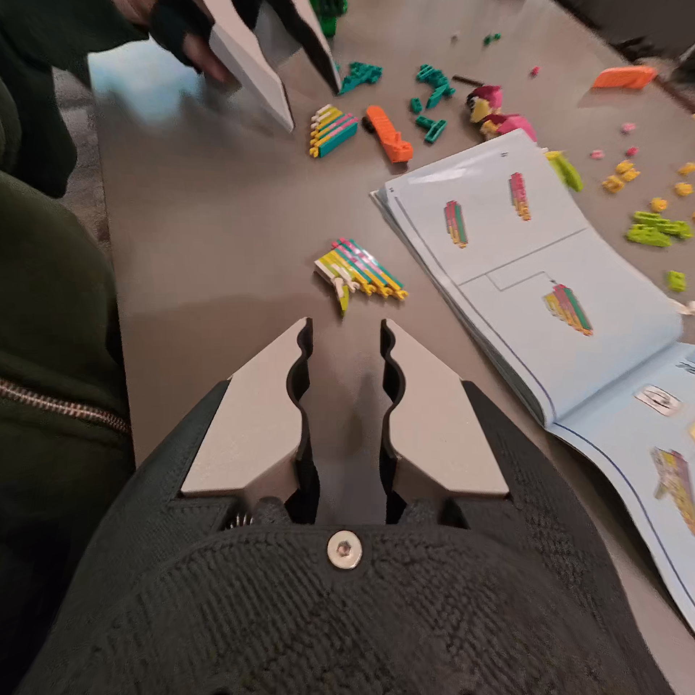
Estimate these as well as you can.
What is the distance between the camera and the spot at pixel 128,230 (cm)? 18.7 centimetres
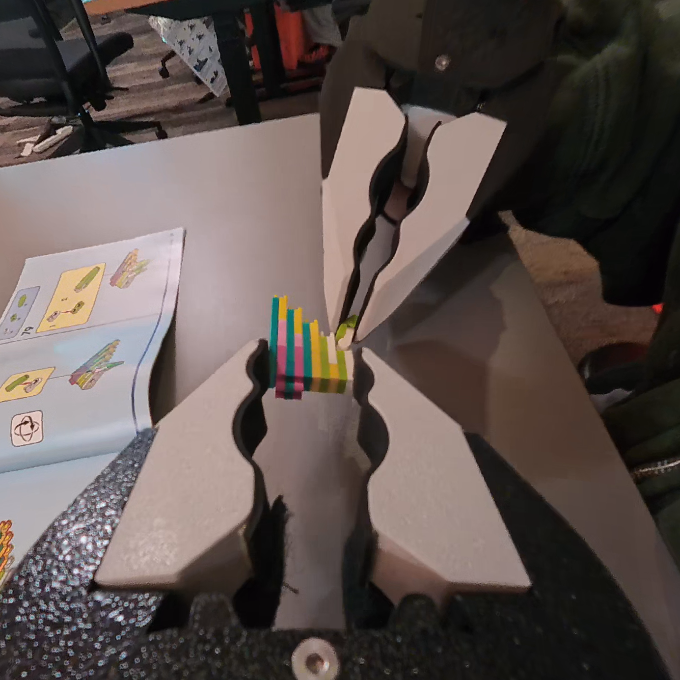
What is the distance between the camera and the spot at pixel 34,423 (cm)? 18.0 centimetres
